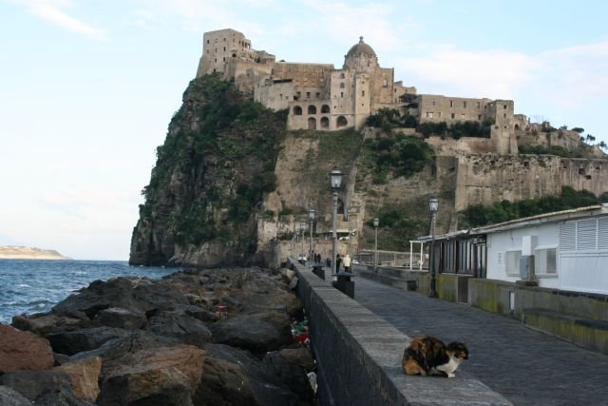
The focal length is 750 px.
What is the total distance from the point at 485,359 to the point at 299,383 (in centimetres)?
337

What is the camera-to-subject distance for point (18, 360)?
816cm

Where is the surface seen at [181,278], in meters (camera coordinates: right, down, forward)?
(-6.35, 3.90, 38.97)

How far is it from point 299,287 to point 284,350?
1368cm

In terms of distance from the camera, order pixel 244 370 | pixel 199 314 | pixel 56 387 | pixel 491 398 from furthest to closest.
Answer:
pixel 199 314, pixel 244 370, pixel 56 387, pixel 491 398

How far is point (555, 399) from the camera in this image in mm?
6926

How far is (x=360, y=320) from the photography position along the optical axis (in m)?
8.76

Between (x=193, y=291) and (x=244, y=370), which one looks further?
(x=193, y=291)

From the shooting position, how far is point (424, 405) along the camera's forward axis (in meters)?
4.28

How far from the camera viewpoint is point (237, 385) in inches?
378

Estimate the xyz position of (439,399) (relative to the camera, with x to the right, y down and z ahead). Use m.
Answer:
(0.79, 1.15, 4.39)

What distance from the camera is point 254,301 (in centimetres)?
2058

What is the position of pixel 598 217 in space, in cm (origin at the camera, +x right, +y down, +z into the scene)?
(520, 25, 1323)

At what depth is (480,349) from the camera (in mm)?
10664

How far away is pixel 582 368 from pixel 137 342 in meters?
5.56

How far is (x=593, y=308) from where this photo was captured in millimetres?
11531

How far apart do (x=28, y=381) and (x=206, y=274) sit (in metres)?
40.3

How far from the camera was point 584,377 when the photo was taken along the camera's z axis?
8297mm

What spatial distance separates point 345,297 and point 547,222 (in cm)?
511

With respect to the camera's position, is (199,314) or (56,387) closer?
(56,387)

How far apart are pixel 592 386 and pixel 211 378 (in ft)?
14.7

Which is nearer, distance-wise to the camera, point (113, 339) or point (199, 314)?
point (113, 339)

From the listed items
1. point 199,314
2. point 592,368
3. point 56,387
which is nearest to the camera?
point 56,387
